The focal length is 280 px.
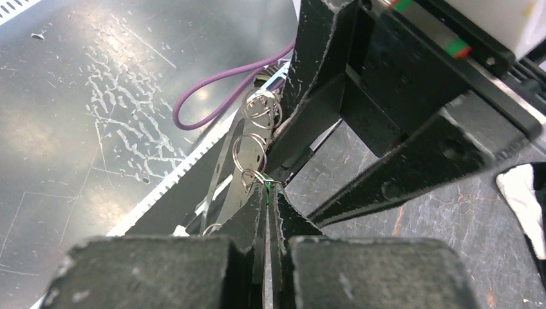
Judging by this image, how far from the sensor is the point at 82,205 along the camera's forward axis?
35.9 cm

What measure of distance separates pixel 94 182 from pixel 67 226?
0.204 feet

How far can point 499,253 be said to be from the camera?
1.382 ft

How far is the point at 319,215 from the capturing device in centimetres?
14.2

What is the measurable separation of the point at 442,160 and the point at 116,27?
1.607 feet

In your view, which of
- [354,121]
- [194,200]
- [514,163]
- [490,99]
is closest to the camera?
[490,99]

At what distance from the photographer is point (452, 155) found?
87mm

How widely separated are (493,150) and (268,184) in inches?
3.49

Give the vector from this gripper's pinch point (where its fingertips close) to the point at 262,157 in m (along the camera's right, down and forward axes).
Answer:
(-0.003, -0.016, 0.002)

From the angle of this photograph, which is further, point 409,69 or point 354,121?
point 354,121

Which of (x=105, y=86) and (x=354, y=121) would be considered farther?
(x=105, y=86)

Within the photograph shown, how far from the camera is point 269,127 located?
147 millimetres

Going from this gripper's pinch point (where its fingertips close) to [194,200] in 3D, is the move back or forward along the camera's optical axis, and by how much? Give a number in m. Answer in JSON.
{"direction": "forward", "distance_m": 0.229}

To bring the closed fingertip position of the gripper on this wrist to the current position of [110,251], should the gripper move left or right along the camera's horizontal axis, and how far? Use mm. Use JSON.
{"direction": "left", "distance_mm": 17}

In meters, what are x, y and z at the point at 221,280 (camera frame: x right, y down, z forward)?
(-0.006, 0.014, 0.032)

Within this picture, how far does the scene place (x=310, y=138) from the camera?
0.180 meters

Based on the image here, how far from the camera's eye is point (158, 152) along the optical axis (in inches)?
15.31

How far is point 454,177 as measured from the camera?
0.090m

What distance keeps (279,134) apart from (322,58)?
47 mm

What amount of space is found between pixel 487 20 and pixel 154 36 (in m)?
0.451

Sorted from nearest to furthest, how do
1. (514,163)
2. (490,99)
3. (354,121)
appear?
1. (490,99)
2. (354,121)
3. (514,163)

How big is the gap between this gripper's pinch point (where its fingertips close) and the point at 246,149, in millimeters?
24

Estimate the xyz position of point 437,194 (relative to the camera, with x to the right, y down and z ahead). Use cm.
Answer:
(25.9, 6.0, 43.2)

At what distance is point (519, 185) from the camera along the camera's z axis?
0.432 metres

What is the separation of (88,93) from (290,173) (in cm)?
31.3

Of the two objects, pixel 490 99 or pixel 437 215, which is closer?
pixel 490 99

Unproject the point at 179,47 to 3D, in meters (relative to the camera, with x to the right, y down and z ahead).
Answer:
(-0.143, -0.169, 0.433)
